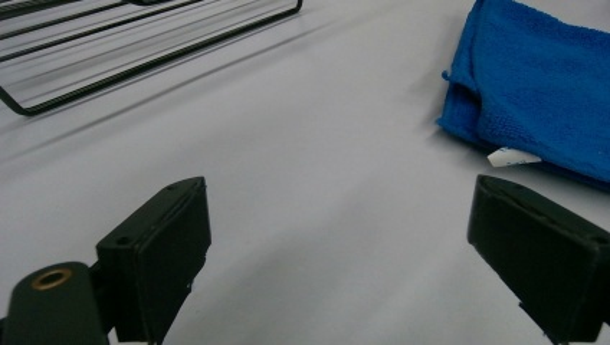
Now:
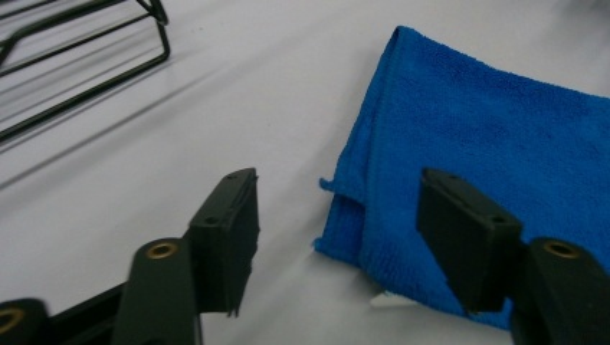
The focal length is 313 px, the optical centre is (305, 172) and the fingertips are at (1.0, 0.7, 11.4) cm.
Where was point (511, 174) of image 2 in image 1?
[591, 93]
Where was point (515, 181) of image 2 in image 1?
[596, 97]
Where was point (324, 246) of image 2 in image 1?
[444, 123]
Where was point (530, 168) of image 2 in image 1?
[607, 90]
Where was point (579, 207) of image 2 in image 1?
out of view
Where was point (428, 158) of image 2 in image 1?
[518, 78]
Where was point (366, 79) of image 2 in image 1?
[455, 33]
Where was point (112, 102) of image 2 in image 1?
[261, 36]
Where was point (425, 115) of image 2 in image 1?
[511, 51]
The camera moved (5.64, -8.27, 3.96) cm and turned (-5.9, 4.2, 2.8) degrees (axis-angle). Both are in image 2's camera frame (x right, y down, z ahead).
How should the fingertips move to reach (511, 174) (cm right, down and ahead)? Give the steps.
Same point in image 1: (591, 93)
Lens distortion: small
Without the rotation = (591, 93) rotated by (5.9, -4.2, -2.8) degrees = (555, 51)
Shift in y = 51 - 174 = -123 px
Pixels from centre = 51 - 172 = -121 px
Depth = (focal length × move down - pixels from centre × move ahead) / shift = (313 × (-8.27) - (-121) × 3.96) / (-123) = (-2588.51 - (-479.16)) / (-123) = -2109.35 / (-123) = 17.1 cm
Right of the camera = (x - centre x) × depth / focal length = (511 - 305) × 17.1 / 313 = 11.3 cm
Down from the camera = (y - centre y) × depth / focal length = (174 - 172) × 17.1 / 313 = 0.1 cm
Offset = (right, down, depth) - fingertips = (11.3, 0.1, 17.1) - (1.0, 0.7, 11.4) = (10.3, -0.6, 5.7) cm
Would the fingertips close on that exact spot? no
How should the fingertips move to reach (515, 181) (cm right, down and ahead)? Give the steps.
Same point in image 1: (596, 97)
Lens distortion: small
Without the rotation = (596, 97) rotated by (5.9, -4.2, -2.8) degrees = (560, 54)
Shift in y = 54 - 181 = -127 px
Pixels from centre = 54 - 172 = -118 px
Depth = (focal length × move down - pixels from centre × move ahead) / shift = (313 × (-8.27) - (-118) × 3.96) / (-127) = (-2588.51 - (-467.28)) / (-127) = -2121.23 / (-127) = 16.7 cm
Right of the camera = (x - centre x) × depth / focal length = (515 - 305) × 16.7 / 313 = 11.2 cm
Down from the camera = (y - centre y) × depth / focal length = (181 - 172) × 16.7 / 313 = 0.5 cm
Offset = (right, down, depth) - fingertips = (11.2, 0.5, 16.7) - (1.0, 0.7, 11.4) = (10.2, -0.2, 5.3) cm
Would the fingertips close on that exact spot? no
